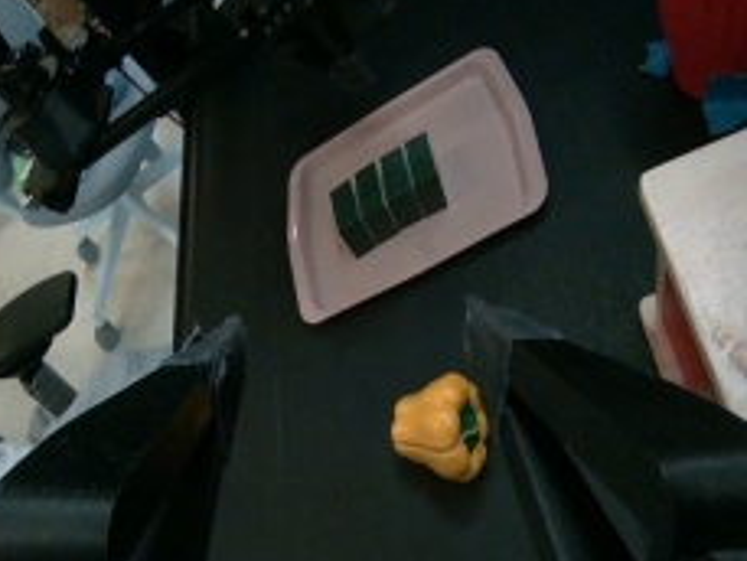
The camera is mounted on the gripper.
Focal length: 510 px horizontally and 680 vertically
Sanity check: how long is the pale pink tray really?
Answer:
229 millimetres
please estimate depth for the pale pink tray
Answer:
451 millimetres
